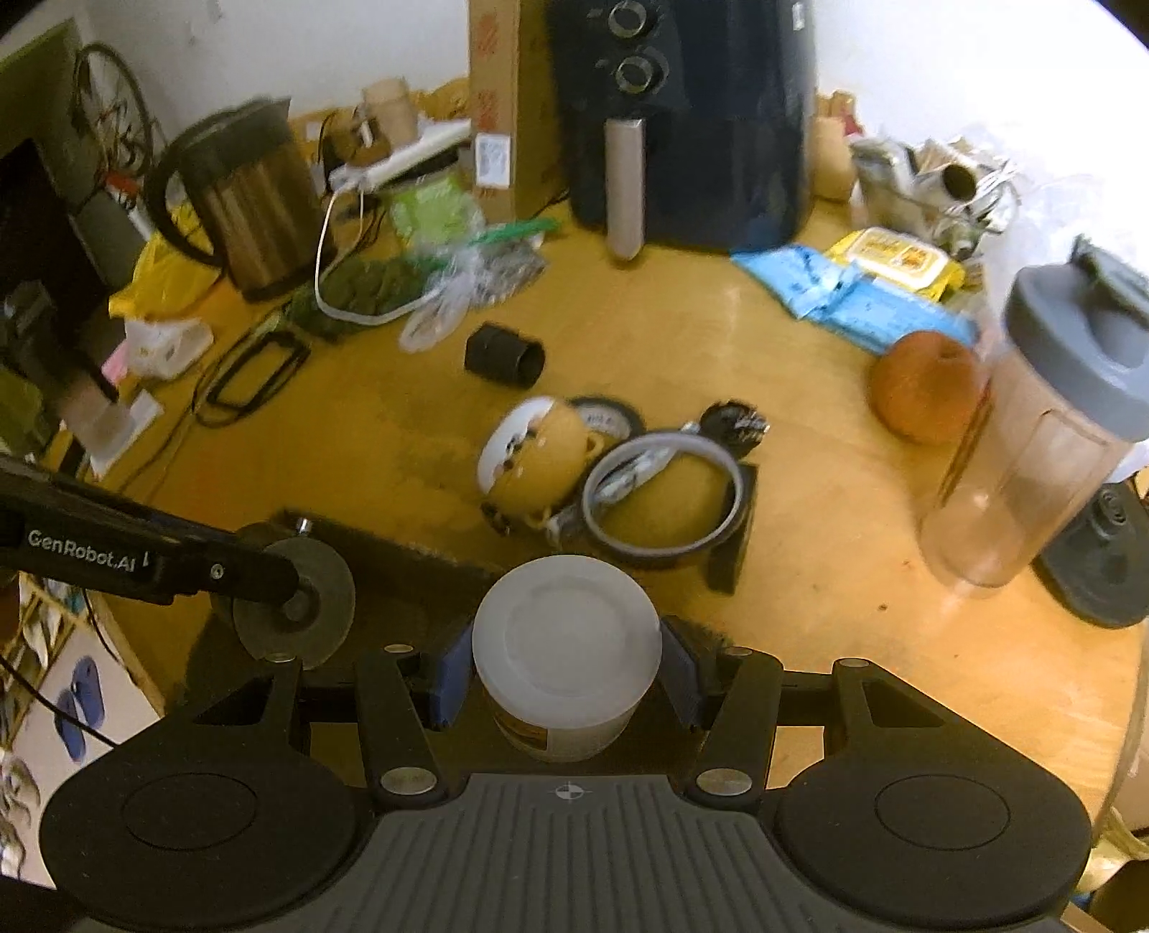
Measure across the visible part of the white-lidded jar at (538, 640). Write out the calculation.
Physical size ≈ 4.9 cm
Opposite edges: (480, 604), (640, 703)
Apparent size = √((640 − 480)² + (703 − 604)²) = 188 px
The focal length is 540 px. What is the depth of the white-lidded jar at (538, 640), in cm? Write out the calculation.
Distance from the camera = focal length × physical size ÷ apparent size = 540 × 4.9 ÷ 188 = 14.1 cm
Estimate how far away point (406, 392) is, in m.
0.42
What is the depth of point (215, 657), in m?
0.22
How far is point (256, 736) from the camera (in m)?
0.06
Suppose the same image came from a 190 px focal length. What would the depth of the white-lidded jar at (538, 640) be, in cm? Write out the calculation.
Distance from the camera = focal length × physical size ÷ apparent size = 190 × 4.9 ÷ 188 = 5.0 cm
